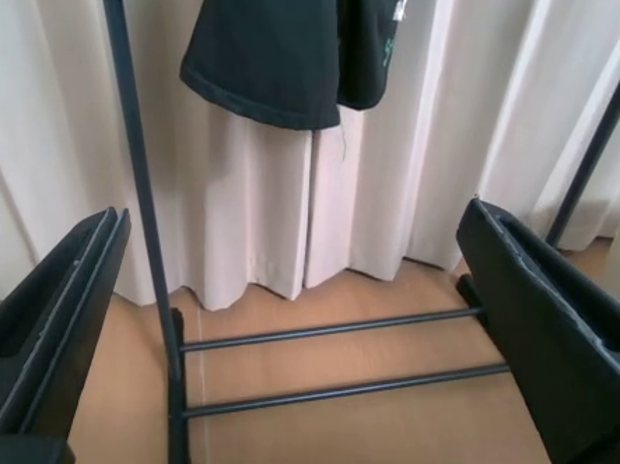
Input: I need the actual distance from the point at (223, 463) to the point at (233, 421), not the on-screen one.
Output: 3.3 inches
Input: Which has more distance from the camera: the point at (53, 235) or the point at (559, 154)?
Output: the point at (559, 154)
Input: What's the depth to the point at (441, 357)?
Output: 41.4 inches
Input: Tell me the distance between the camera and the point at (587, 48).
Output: 38.9 inches
